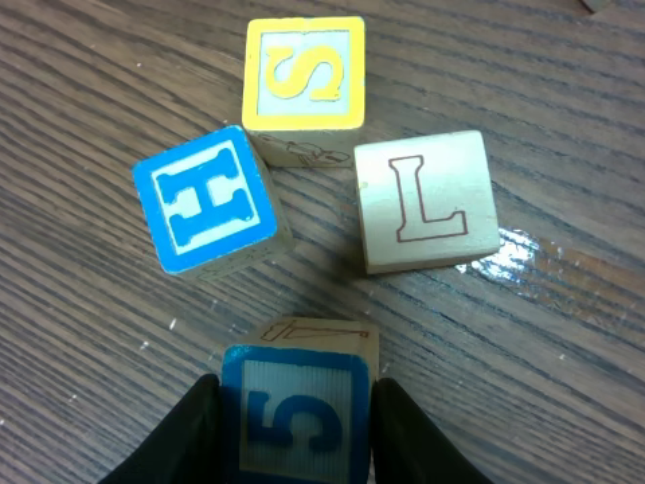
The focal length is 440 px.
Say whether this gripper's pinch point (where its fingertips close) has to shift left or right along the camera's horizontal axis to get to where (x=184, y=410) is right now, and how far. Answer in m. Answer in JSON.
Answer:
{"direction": "left", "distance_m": 0.021}

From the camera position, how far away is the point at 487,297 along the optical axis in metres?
0.128

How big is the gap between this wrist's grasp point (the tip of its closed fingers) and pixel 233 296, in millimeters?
49

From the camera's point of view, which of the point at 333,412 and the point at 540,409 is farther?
the point at 540,409

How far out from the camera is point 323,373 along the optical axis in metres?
0.080

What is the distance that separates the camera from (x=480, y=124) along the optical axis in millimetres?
135

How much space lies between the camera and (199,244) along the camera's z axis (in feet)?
0.342

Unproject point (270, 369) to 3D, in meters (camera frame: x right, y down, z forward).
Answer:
(-0.010, 0.024, 0.081)

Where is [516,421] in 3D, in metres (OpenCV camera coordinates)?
(0.054, 0.050, 0.123)

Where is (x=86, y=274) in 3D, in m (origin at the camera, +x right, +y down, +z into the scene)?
(-0.075, 0.011, 0.137)

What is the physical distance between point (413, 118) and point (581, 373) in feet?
0.289

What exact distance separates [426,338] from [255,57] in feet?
0.296

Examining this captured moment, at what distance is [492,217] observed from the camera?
0.329 ft

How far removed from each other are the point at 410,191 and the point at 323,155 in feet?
0.106

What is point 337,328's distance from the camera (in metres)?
0.109

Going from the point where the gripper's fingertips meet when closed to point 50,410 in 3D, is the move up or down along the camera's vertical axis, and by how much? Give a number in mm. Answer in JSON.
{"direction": "down", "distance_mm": 18}

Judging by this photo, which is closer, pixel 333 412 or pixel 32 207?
pixel 333 412

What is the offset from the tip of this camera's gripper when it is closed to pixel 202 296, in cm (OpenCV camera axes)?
(-3.4, -1.8, 3.9)

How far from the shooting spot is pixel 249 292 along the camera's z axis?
0.133 meters

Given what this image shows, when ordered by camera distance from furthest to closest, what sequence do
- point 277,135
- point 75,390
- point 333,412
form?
1. point 75,390
2. point 277,135
3. point 333,412

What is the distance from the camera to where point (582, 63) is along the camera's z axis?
0.136 metres

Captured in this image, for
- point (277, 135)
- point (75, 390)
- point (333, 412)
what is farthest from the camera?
point (75, 390)

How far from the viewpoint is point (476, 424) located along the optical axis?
123mm

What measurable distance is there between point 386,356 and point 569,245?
0.205 feet

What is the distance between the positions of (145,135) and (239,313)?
67 millimetres

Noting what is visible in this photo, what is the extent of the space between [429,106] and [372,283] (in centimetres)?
5.8
